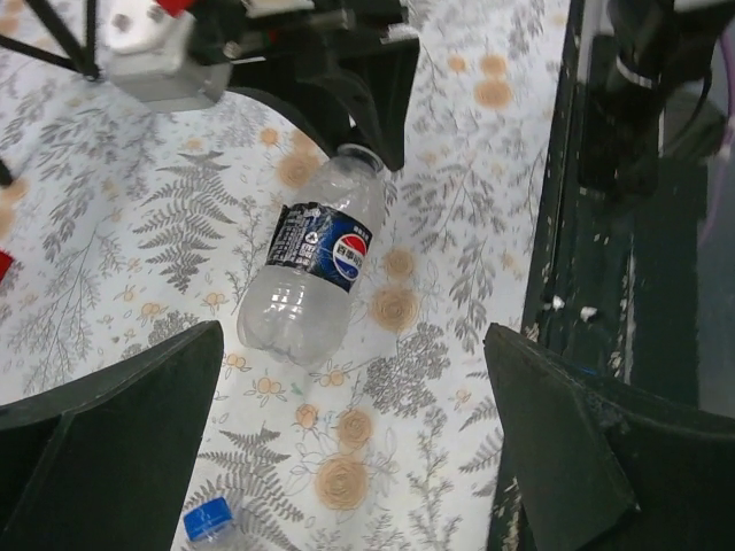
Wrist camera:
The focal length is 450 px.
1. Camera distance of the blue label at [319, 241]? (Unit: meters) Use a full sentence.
Looking through the camera, the blue label at [319, 241] is about 0.247 meters away.
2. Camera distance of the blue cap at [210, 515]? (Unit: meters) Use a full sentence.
Looking through the camera, the blue cap at [210, 515] is about 0.300 meters away.
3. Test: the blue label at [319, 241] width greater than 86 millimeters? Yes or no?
No
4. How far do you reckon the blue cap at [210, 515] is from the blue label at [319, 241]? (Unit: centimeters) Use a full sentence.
The blue cap at [210, 515] and the blue label at [319, 241] sit about 20.3 centimeters from each other.
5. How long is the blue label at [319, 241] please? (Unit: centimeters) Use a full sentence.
The longest side of the blue label at [319, 241] is approximately 5.4 centimeters.
